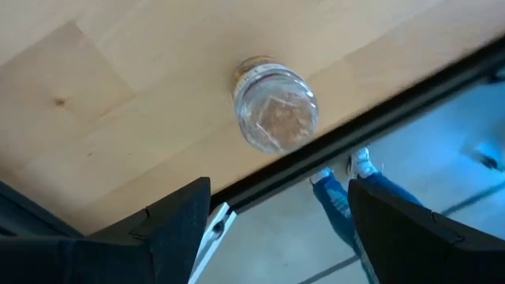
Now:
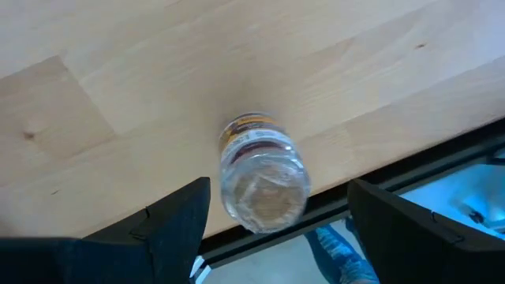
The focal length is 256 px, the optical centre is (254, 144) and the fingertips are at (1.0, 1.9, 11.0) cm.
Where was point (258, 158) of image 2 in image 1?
[268, 85]
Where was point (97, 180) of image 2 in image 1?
[124, 138]
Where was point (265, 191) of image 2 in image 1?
[278, 113]
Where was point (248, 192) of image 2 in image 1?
[263, 115]
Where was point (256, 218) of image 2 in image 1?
[273, 139]
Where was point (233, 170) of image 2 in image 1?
[246, 102]
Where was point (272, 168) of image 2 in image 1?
[282, 91]
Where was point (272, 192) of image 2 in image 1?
[285, 113]
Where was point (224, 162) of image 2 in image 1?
[237, 97]
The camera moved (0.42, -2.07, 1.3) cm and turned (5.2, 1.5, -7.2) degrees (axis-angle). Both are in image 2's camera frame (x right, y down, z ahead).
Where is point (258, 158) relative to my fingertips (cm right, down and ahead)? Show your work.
In image 1: (268, 85)
Lens distortion: small
Without the rotation = (268, 85) rotated by (-5.2, -1.5, 7.2) degrees = (267, 111)
Disparity in y = 111 - 158 = -47 px
Pixels from centre = 111 - 144 = -33 px
Depth = (focal length * move down - pixels from centre * move ahead) / disparity = (256 * (-2.07) - (-33) * 1.3) / (-47) = (-529.92 - (-42.9)) / (-47) = -487.02 / (-47) = 10.4 cm
Right of the camera = (x - centre x) * depth / focal length = (258 - 254) * 10.4 / 256 = 0.2 cm
Down from the camera = (y - centre y) * depth / focal length = (158 - 144) * 10.4 / 256 = 0.6 cm
From the fingertips = (right, down, depth) - fingertips = (0.2, 0.6, 10.4) - (1.0, 1.9, 11.0) = (-0.8, -1.3, -0.6) cm
Between the fingers? maybe
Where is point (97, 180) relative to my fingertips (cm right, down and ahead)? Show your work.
In image 1: (124, 138)
Lens distortion: small
Without the rotation = (124, 138) rotated by (-5.2, -1.5, 7.2) degrees = (116, 144)
Disparity in y = 144 - 180 = -36 px
Pixels from centre = 144 - 144 = 0 px
Depth = (focal length * move down - pixels from centre * move ahead) / disparity = (256 * (-2.07) - 0 * 1.3) / (-36) = (-529.92 - 0) / (-36) = -529.92 / (-36) = 14.7 cm
Right of the camera = (x - centre x) * depth / focal length = (97 - 254) * 14.7 / 256 = -9.0 cm
Down from the camera = (y - centre y) * depth / focal length = (180 - 144) * 14.7 / 256 = 2.1 cm
From the fingertips = (right, down, depth) - fingertips = (-9.0, 2.1, 14.7) - (1.0, 1.9, 11.0) = (-10.0, 0.2, 3.7) cm
Between the fingers? no
